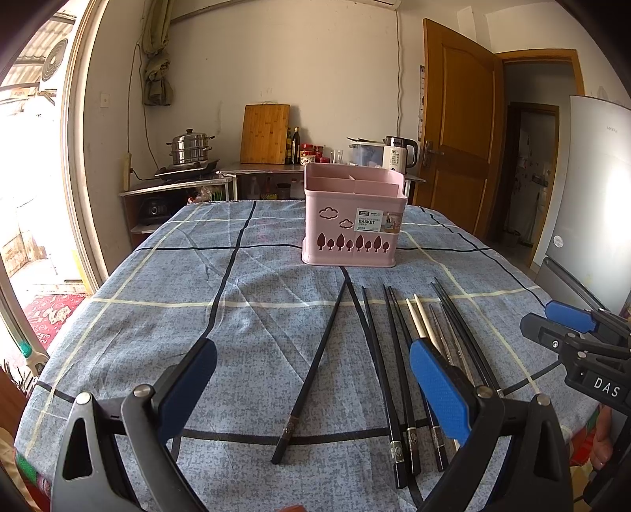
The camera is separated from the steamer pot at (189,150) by 1.156 m.
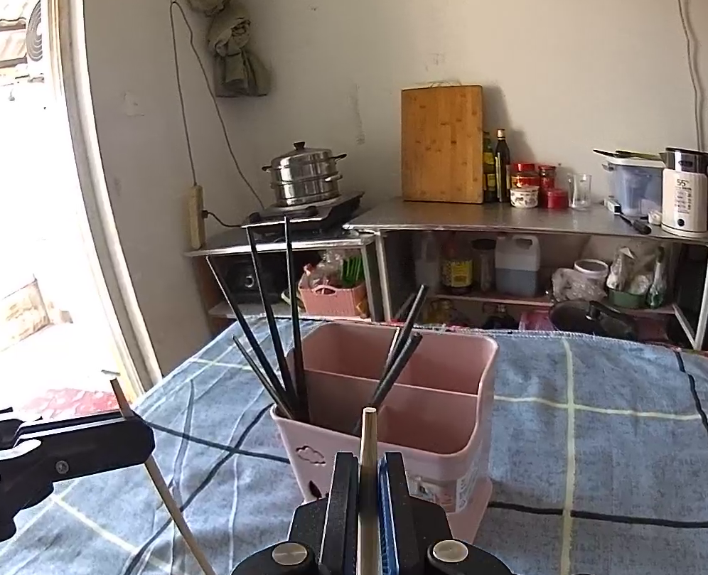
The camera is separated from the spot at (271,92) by 1.724 m.
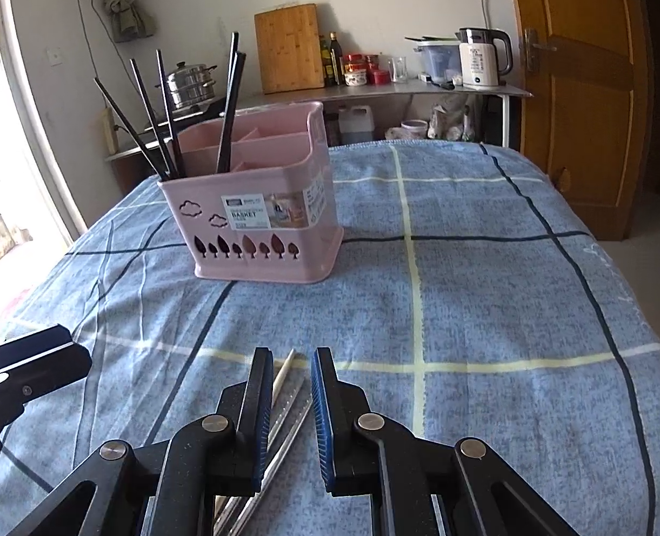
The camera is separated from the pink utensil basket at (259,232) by 0.277 m.
